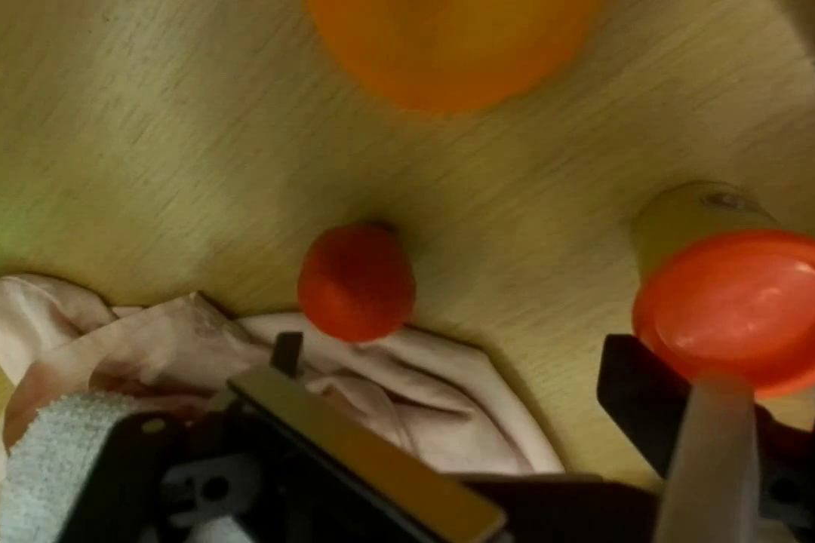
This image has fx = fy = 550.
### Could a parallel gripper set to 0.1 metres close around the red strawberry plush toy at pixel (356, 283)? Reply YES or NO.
YES

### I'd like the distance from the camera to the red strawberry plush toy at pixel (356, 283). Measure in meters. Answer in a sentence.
The depth is 0.186 metres.

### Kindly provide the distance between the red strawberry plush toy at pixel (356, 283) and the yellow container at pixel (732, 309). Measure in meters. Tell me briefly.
Approximately 0.107 metres.

